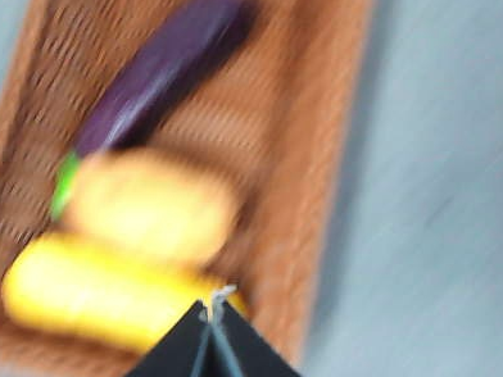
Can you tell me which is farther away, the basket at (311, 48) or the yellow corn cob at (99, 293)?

The basket, it's more distant.

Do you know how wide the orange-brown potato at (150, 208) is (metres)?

0.054 metres or so.

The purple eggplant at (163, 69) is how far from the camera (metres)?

That's 0.339 metres.

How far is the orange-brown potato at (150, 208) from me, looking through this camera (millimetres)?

I'd say 299 millimetres.

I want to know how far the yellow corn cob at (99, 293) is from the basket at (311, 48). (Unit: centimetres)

I'd say 20.1 centimetres.

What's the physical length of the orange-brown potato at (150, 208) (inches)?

3.5 inches end to end.

